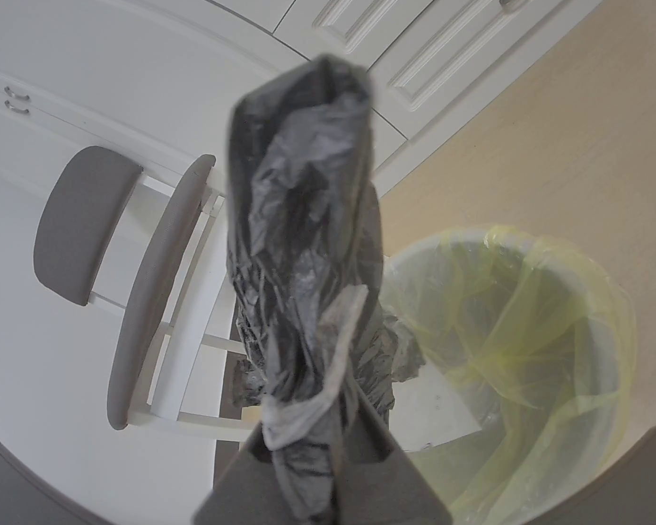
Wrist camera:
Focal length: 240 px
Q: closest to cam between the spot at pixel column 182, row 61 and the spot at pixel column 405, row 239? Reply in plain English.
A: Comparing the spot at pixel column 182, row 61 with the spot at pixel column 405, row 239, the nearer to the camera is the spot at pixel column 182, row 61.
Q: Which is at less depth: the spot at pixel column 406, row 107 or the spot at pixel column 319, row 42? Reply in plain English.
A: The nearer to the camera, of the spot at pixel column 406, row 107 and the spot at pixel column 319, row 42, is the spot at pixel column 319, row 42.
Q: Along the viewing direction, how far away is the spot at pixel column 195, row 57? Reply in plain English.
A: The distance between the lens and the spot at pixel column 195, row 57 is 0.33 meters.
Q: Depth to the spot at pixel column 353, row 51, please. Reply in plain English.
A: The distance between the lens and the spot at pixel column 353, row 51 is 0.35 meters.
